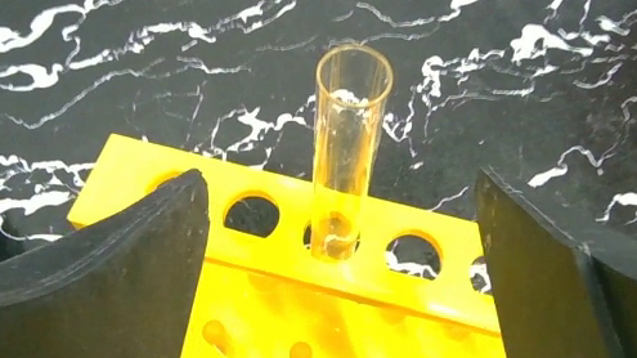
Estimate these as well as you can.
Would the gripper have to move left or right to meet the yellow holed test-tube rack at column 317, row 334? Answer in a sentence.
I'm going with left.
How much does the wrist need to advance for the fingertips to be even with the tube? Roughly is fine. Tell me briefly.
Looks like 9mm.
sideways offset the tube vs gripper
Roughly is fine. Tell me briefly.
Looks like 1mm to the right.
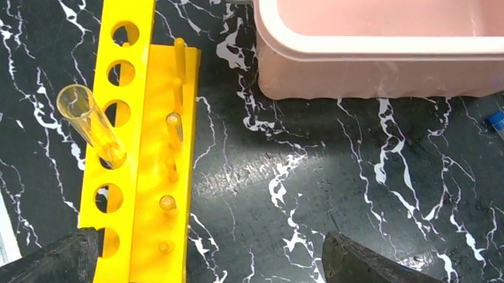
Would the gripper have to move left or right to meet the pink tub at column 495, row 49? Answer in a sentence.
I'm going with right.
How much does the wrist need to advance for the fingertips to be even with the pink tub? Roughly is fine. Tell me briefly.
Looks like 147mm.
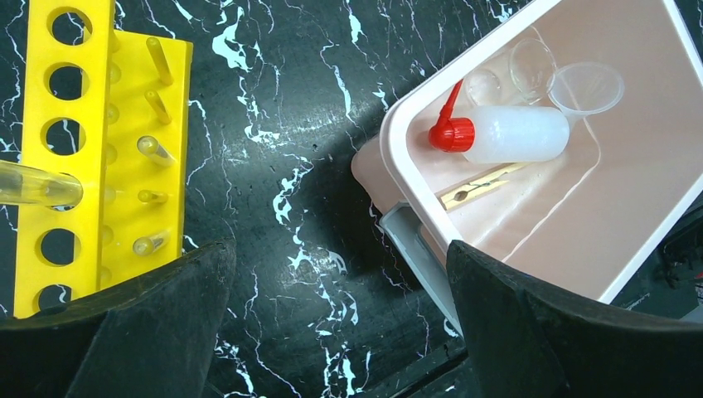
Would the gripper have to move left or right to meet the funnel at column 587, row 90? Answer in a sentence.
I'm going with right.
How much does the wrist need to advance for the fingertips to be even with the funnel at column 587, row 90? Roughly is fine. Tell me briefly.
Looks like 233mm.
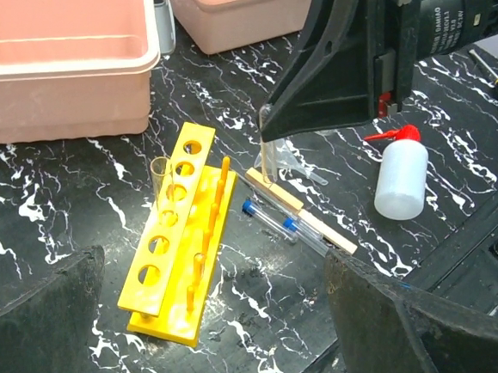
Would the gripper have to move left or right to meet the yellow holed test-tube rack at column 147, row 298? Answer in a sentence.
I'm going with left.
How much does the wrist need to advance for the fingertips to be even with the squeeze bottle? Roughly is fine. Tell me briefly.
Looks like 270mm.
